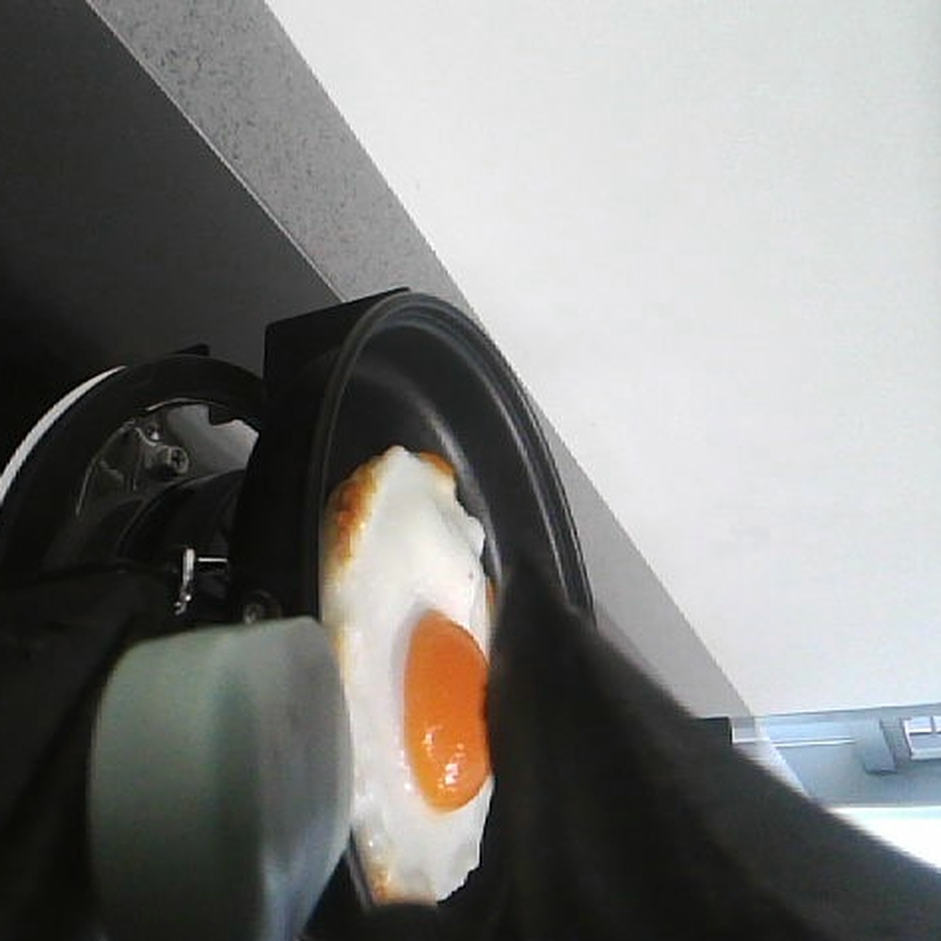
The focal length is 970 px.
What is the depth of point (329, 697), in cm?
12.2
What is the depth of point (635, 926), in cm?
8.0
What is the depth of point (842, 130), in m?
0.428
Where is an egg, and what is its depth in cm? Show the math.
Pixel: (406, 595)
Edges: (405, 450), (405, 900)
Apparent size = 900 − 450 = 450 px
Physical size ≈ 10.1 cm
Depth = focal length × physical size / apparent size = 970 × 10.1 / 450 = 21.8 cm
